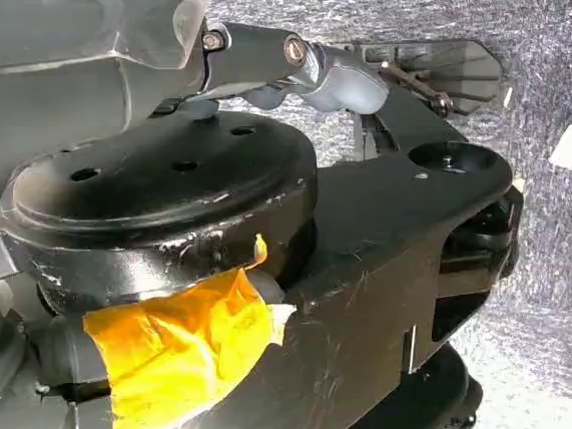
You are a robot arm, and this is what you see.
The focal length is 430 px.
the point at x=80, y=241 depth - 12.1 cm
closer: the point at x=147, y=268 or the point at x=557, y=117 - The point at x=147, y=268
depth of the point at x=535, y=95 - 57.6 cm
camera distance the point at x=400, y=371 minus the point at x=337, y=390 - 3.6 cm
